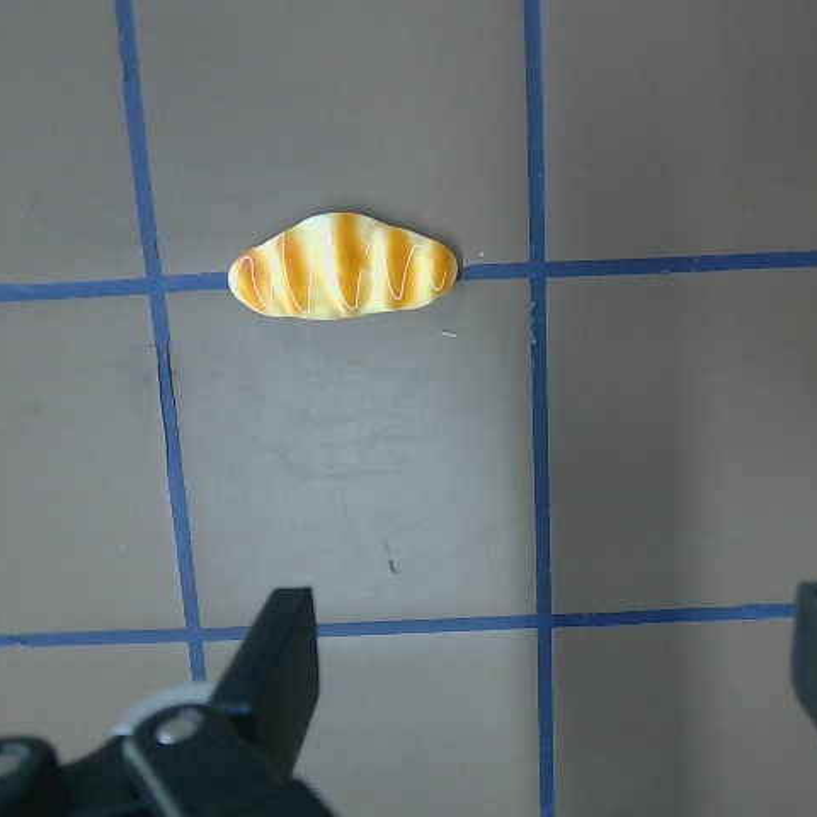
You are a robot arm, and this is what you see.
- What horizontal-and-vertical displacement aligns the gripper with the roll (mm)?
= 108 left, then 53 up
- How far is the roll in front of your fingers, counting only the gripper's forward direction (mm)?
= 325
